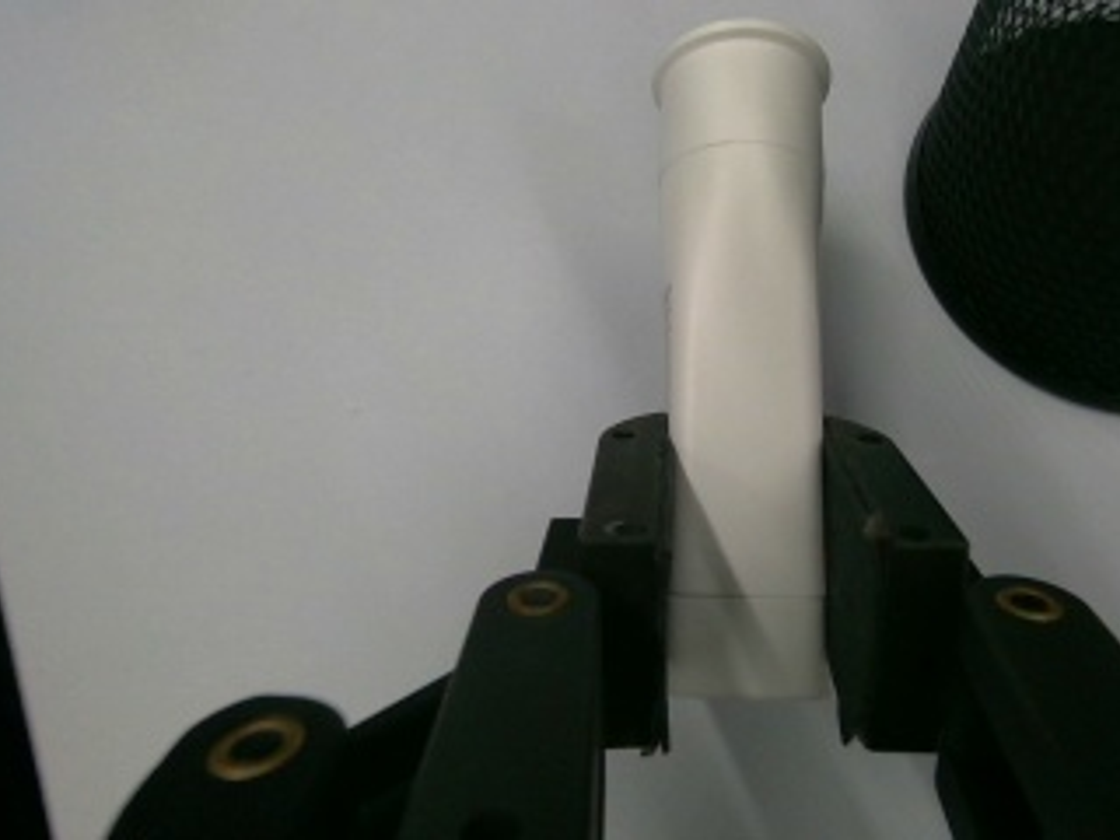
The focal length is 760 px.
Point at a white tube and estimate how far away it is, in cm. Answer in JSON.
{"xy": [740, 369], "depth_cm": 9.2}
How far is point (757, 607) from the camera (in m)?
0.088
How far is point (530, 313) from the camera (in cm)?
14.5
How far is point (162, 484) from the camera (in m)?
0.138
